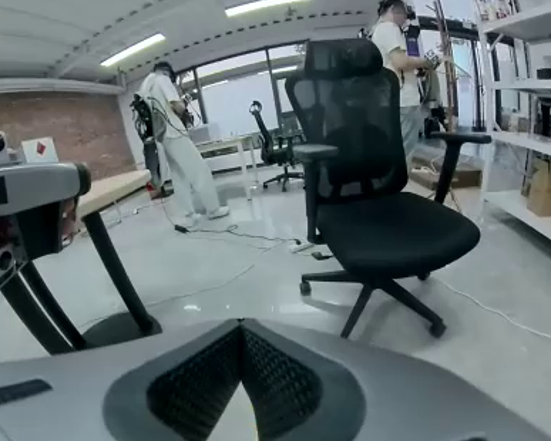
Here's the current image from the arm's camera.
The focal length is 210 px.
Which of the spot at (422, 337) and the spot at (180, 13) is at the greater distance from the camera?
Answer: The farther one is the spot at (180, 13).
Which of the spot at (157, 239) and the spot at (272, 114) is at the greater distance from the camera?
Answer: The farther one is the spot at (272, 114).
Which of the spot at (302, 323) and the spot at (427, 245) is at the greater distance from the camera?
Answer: The farther one is the spot at (302, 323).
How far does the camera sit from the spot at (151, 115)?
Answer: I'd say 1.53 meters.
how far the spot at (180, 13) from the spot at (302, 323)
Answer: 4.25 meters or so.
